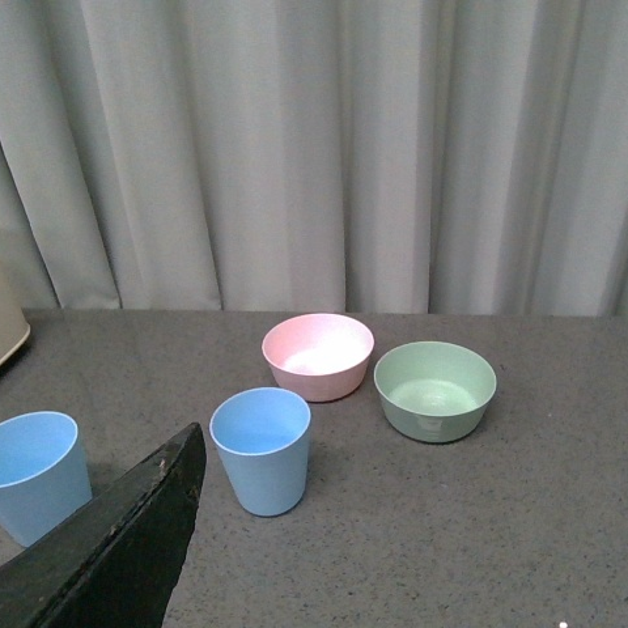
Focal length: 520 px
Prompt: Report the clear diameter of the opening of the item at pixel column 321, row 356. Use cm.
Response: 11.5 cm.

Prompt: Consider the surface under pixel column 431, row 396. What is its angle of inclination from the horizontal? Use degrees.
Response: 9 degrees.

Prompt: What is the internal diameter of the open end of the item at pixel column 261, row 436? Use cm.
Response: 7.1 cm.

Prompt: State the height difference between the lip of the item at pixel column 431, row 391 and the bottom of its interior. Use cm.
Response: 4.3 cm.

